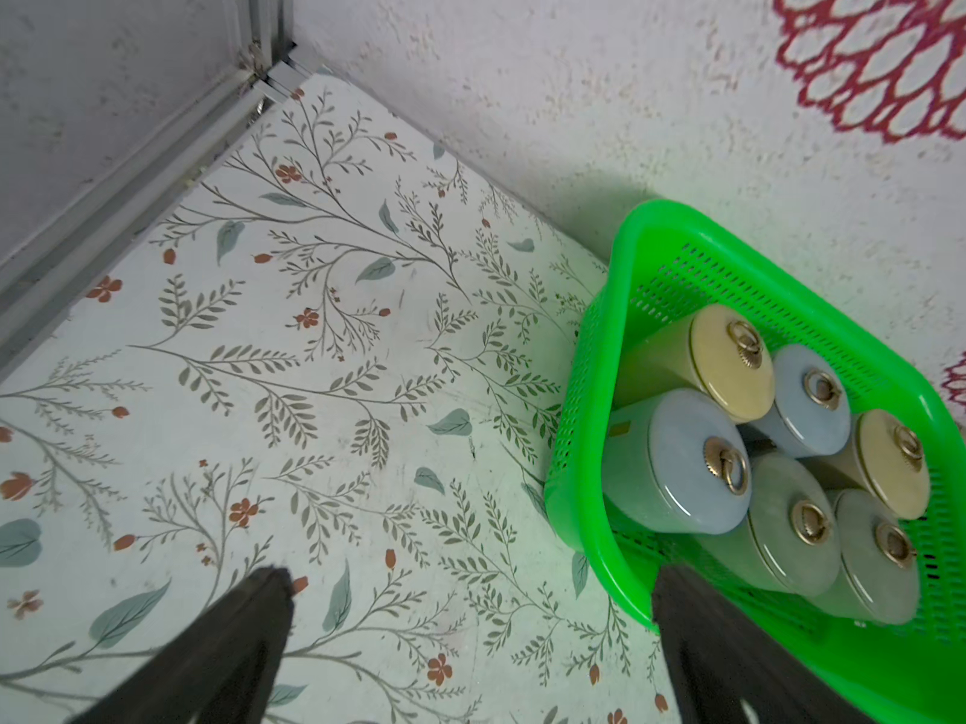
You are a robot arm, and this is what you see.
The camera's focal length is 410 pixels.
What translation, sideways and vertical only, points the jaws at the bright green basket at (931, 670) in cm? right 32.1, down 22.8
What's the approach-axis offset to the yellow canister at (879, 463) from the fingertips in cm? Just the number. 16.6
tool tip to the tea canister at (674, 471), distance please
Measure in cm. Just the number. 16.2
